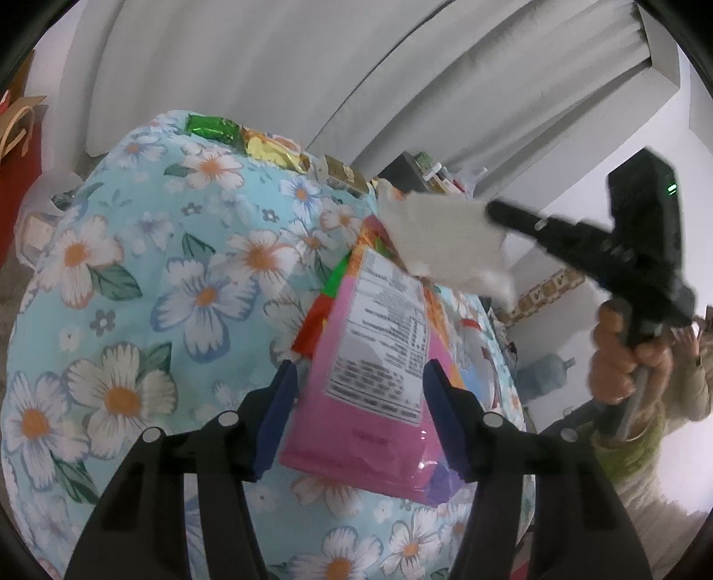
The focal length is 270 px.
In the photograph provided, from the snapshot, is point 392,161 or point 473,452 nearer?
point 473,452

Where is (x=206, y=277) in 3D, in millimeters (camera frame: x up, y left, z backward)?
(15, 97, -159)

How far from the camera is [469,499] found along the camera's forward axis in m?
0.192

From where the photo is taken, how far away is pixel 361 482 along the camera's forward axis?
11.3 centimetres

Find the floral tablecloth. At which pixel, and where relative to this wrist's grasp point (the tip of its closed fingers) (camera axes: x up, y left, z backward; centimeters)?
(134, 277), offset (4.9, 13.3, 0.6)

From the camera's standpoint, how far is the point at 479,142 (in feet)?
3.953

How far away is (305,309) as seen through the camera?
20.0 centimetres

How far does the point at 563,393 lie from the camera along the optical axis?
1.412 metres

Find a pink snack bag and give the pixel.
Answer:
[374,384]

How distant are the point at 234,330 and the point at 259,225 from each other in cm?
9.9

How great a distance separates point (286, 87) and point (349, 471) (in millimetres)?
952

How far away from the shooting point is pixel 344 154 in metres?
0.967

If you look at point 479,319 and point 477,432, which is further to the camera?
point 479,319

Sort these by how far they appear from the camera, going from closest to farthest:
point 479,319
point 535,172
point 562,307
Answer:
1. point 479,319
2. point 535,172
3. point 562,307

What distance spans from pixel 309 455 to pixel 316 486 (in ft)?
0.147

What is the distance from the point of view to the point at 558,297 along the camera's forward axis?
143.4 centimetres

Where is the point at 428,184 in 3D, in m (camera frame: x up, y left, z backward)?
(0.497, -0.313, -1.082)

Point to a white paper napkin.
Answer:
(446, 241)

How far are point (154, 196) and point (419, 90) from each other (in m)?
0.968

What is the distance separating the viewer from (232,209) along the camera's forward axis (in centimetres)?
20.0
